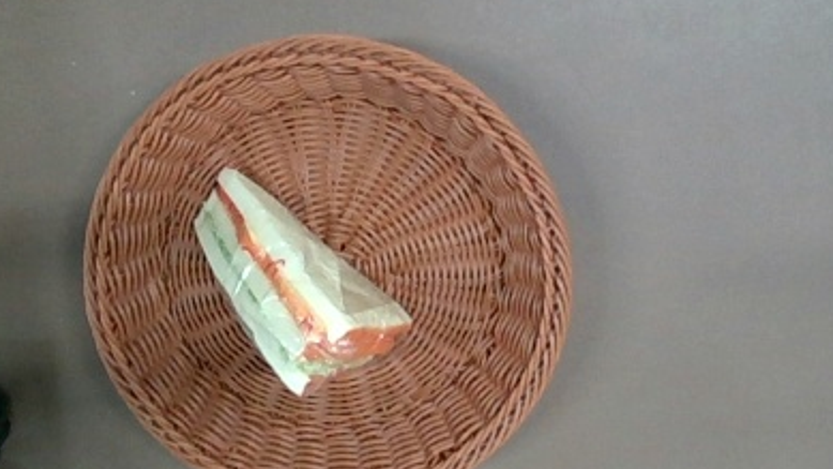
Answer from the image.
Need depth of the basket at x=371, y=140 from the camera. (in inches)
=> It's 20.4 inches away.
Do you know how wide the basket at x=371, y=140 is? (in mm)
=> Around 291 millimeters across.
